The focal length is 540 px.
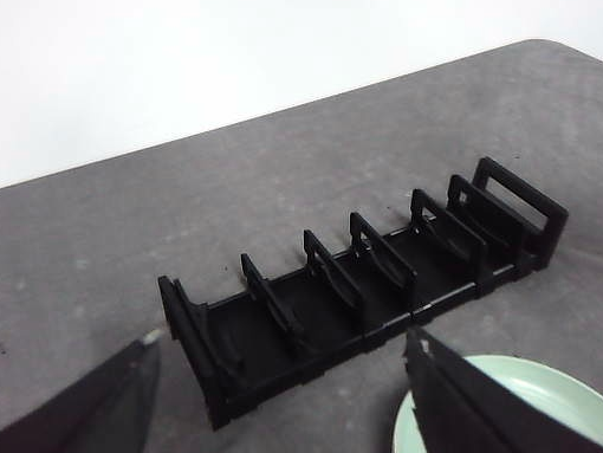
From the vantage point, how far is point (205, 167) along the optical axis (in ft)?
2.458

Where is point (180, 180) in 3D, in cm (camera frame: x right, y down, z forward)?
(-16.5, -6.3, 72.4)

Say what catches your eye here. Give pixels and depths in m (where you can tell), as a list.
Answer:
- rack [364,289]
- green plate [577,394]: 0.469 m

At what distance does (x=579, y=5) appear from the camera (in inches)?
43.37

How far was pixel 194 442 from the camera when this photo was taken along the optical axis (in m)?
0.450

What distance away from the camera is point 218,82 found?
791 millimetres

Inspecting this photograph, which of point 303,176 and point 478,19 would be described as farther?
point 478,19

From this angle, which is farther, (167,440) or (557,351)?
(557,351)

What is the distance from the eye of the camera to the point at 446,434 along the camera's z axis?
0.099m

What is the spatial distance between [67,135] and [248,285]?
0.368 metres

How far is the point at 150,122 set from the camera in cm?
77.2

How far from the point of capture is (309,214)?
2.209ft

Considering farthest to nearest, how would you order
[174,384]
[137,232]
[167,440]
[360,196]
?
[360,196], [137,232], [174,384], [167,440]

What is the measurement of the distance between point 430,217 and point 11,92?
0.535 metres

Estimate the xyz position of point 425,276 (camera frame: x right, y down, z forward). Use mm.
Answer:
(133, 53, 583)

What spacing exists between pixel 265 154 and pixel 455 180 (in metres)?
0.282

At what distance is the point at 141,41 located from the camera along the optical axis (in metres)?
0.701

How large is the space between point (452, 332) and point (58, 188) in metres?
0.526
